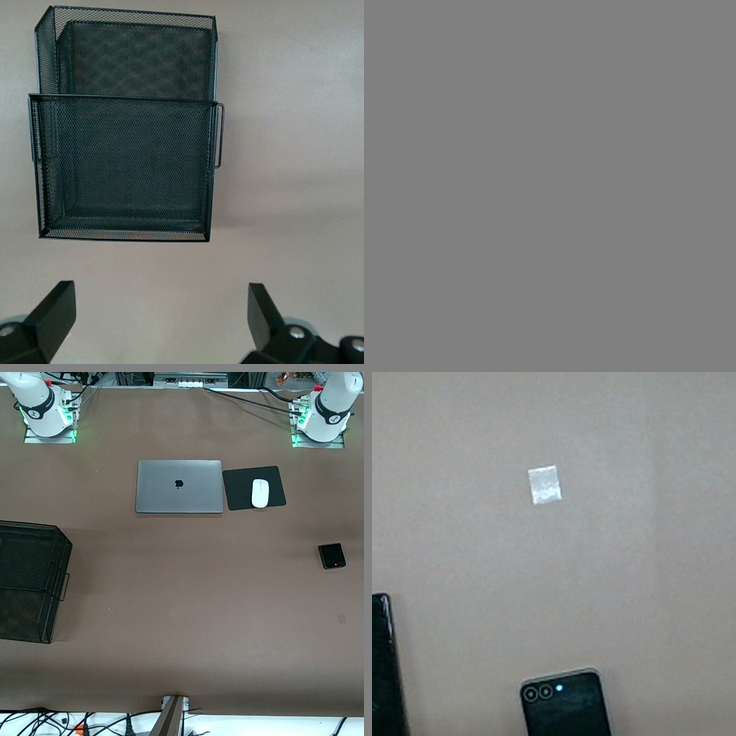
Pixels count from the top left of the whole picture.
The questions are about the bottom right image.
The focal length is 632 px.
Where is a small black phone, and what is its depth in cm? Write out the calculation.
Pixel: (569, 722)
Edges: (526, 730), (606, 714)
Size in the image = sqrt((606 - 526)^2 + (730 - 714)^2) = 82 px
Physical size ≈ 7.0 cm
Distance from the camera = focal length * physical size / size in the image = 632 * 7.0 / 82 = 54.0 cm
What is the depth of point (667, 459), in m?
0.53
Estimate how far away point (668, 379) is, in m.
0.52
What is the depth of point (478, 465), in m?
0.54
